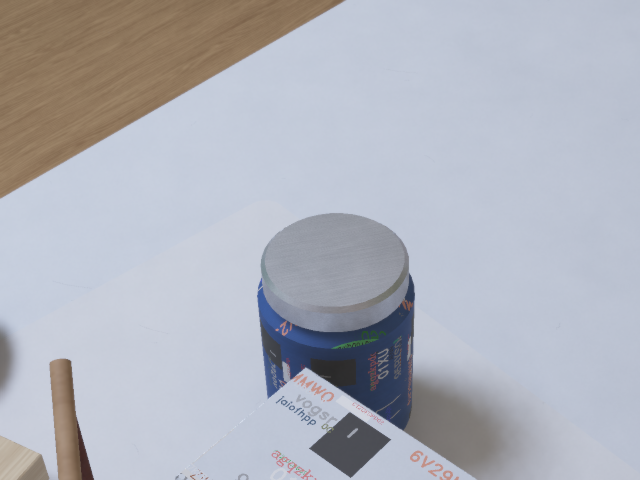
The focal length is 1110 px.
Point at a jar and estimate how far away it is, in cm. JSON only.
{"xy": [340, 310], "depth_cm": 45.8}
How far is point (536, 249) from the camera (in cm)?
63.2
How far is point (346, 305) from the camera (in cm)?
45.8
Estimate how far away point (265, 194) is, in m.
0.68
